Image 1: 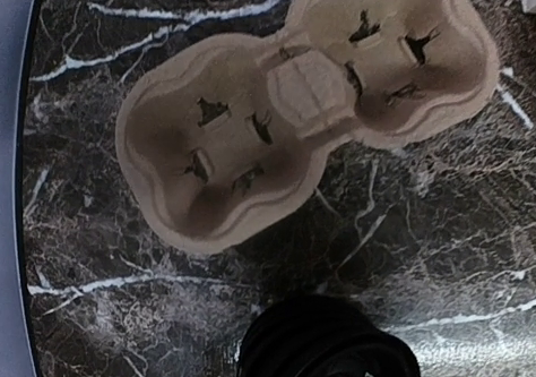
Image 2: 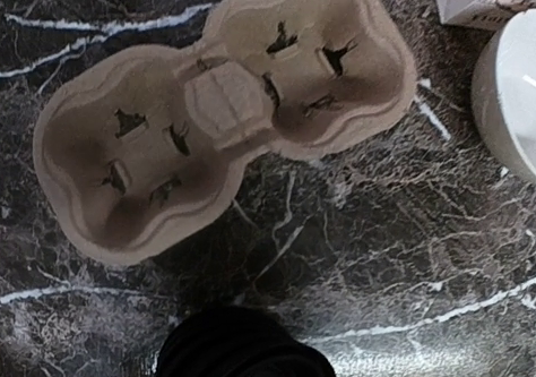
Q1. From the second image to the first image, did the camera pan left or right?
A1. left

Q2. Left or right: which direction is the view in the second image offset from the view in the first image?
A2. right

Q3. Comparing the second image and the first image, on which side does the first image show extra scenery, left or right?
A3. left

